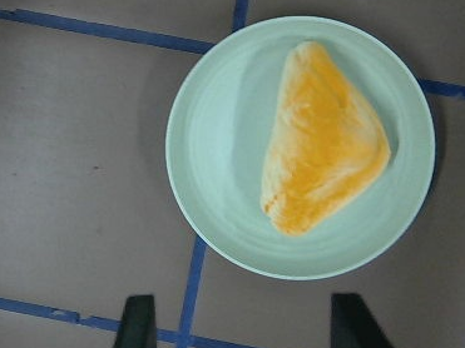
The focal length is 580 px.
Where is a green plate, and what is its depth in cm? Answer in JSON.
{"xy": [223, 110], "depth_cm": 45.2}
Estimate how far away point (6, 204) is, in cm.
47.8
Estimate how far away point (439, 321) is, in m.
0.470
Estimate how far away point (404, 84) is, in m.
0.431
